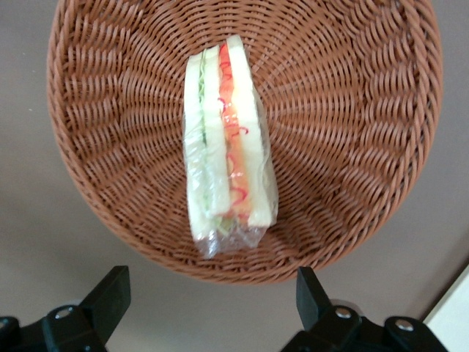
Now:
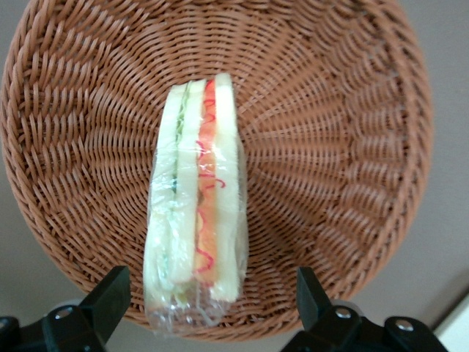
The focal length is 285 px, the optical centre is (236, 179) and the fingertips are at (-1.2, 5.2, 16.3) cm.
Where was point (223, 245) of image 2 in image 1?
[253, 180]
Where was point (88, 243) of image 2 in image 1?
[136, 211]
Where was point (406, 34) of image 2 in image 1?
out of view
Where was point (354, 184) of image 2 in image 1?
[372, 124]
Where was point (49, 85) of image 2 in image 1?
[84, 75]
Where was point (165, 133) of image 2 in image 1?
[189, 97]
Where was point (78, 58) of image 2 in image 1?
[104, 46]
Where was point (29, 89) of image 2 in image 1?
[69, 80]
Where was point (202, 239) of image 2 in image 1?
[235, 177]
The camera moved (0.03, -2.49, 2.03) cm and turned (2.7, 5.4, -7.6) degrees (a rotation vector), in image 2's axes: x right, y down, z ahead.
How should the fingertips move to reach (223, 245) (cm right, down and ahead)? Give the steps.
In image 1: (253, 180)
Lens distortion: small
Corrected for the turn = (253, 180) rotated by (-2.7, -5.4, 7.6) degrees = (225, 194)
Shift in y = 194 − 245 = -51 px
Pixels from centre = 194 − 179 = 15 px
Depth = (focal length × move down − pixels from centre × move ahead) / shift = (285 × (-2.49) − 15 × 2.03) / (-51) = (-709.65 − 30.45) / (-51) = -740.1 / (-51) = 14.5 cm
Right of the camera = (x − centre x) × depth / focal length = (223 − 236) × 14.5 / 285 = -0.7 cm
Down from the camera = (y − centre y) × depth / focal length = (245 − 179) × 14.5 / 285 = 3.4 cm
From the fingertips = (right, down, depth) − fingertips = (-0.7, 3.4, 14.5) − (-1.2, 5.2, 16.3) = (0.5, -1.8, -1.8) cm
Would closing now pinch that exact spot? no
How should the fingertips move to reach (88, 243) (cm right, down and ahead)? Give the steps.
In image 1: (136, 211)
Lens distortion: small
Corrected for the turn = (136, 211) rotated by (-2.7, -5.4, 7.6) degrees = (100, 210)
Shift in y = 210 − 243 = -33 px
Pixels from centre = 210 − 179 = 31 px
Depth = (focal length × move down − pixels from centre × move ahead) / shift = (285 × (-2.49) − 31 × 2.03) / (-33) = (-709.65 − 62.93) / (-33) = -772.58 / (-33) = 23.4 cm
Right of the camera ≈ -12.3 cm
Down from the camera ≈ 5.2 cm
From the fingertips = (right, down, depth) − fingertips = (-12.3, 5.2, 23.4) − (-1.2, 5.2, 16.3) = (-11.1, 0.0, 7.1) cm
Would closing now pinch that exact spot? no
